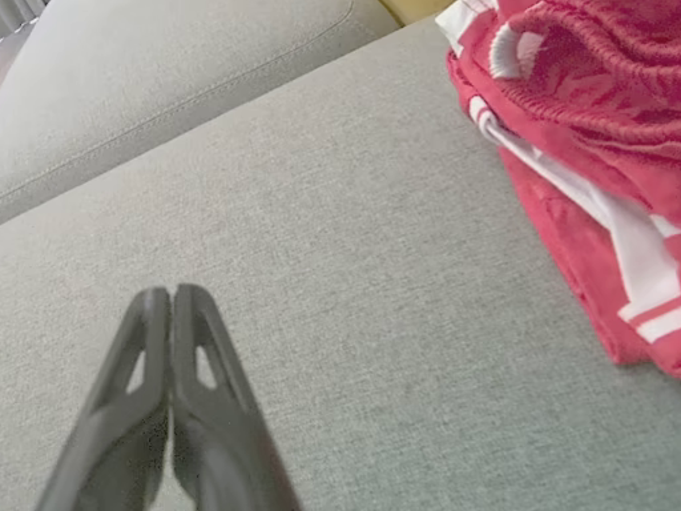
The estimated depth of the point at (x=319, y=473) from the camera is 0.221 metres.
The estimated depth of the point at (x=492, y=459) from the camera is 0.211 metres.
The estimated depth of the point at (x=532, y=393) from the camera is 0.222 metres.
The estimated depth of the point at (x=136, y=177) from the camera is 0.439 metres.
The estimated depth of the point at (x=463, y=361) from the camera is 0.236 metres.
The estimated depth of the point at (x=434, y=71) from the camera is 0.394 metres.
